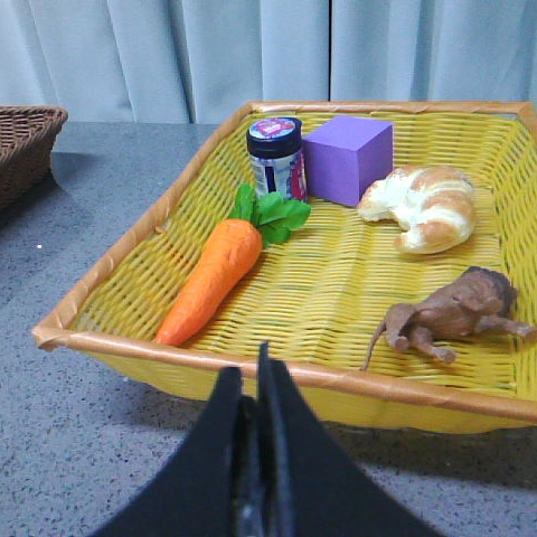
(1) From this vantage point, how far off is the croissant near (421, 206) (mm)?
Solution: Approx. 438 mm.
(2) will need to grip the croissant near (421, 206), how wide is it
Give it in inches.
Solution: Approx. 3.7 in.
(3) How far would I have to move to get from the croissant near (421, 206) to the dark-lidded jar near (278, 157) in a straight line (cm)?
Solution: Approx. 12.4 cm.
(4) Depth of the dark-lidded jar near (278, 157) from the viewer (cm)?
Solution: Approx. 46.9 cm.
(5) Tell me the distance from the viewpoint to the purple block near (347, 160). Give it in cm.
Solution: Approx. 48.6 cm.
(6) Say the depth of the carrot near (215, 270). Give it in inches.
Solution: Approx. 15.3 in.
